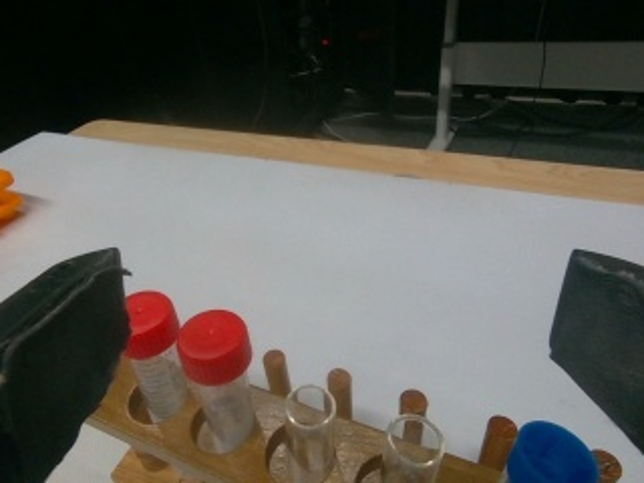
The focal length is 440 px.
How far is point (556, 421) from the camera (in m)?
0.223
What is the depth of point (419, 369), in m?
0.258
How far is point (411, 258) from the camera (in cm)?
33.5
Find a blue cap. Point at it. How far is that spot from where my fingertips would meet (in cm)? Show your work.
Where the fingertips would meet: at (327, 266), depth ≈ 11.2 cm
Blue cap: at (550, 457), depth ≈ 9.7 cm
Forward = object depth - fingertip depth = 9.7 - 11.2 = -1.5 cm
Right of the fingertips ≈ 4.9 cm
Down from the fingertips ≈ 4.2 cm
Straight-line distance = sqrt(forward^2 + right^2 + down^2) = sqrt((-1.5)^2 + 4.9^2 + 4.2^2) = 6.6 cm
